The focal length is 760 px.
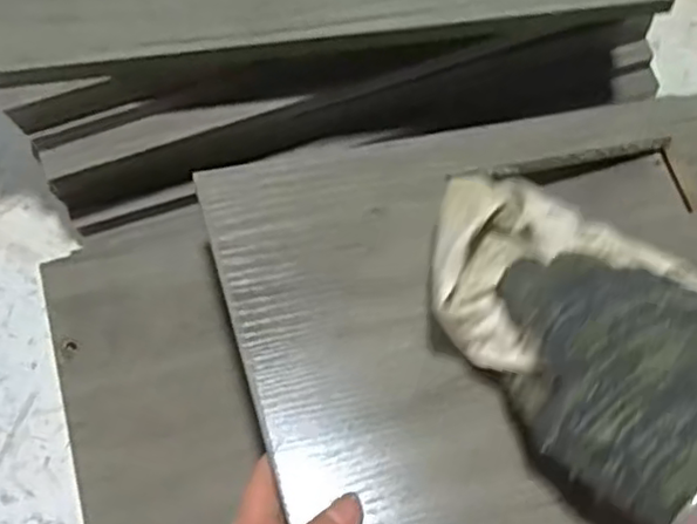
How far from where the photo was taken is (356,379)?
337mm

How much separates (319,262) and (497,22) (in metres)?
0.156

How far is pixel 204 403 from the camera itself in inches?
15.83

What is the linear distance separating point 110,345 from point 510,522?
0.231m

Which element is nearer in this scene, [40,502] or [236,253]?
[236,253]

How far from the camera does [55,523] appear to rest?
43.2 centimetres

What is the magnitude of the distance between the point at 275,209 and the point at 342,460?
0.124 metres

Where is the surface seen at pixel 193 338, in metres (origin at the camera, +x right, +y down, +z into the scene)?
(-0.082, 0.042, 0.417)

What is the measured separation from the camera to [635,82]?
50.2 centimetres

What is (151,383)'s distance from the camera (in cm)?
40.7

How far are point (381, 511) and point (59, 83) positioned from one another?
259mm

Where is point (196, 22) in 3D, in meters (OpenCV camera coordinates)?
(-0.073, -0.116, 0.410)

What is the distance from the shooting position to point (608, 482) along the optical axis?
0.272 m

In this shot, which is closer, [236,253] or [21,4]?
[236,253]

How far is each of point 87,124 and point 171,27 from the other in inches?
2.70

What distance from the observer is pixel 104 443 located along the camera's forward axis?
39.7 cm

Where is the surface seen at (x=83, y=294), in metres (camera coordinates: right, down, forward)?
(-0.141, 0.020, 0.428)

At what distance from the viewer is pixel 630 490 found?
268 millimetres

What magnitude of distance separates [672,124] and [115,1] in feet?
0.981

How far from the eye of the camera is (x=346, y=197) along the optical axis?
1.241 feet
